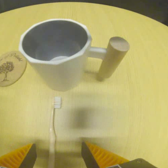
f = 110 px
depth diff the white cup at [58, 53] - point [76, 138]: 29 mm
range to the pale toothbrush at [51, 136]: 152 mm
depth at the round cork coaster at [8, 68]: 189 mm
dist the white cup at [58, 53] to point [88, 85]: 86 mm
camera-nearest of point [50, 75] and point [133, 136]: point [50, 75]
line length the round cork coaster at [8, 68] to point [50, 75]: 142 mm
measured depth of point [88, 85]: 195 mm
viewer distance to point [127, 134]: 167 mm
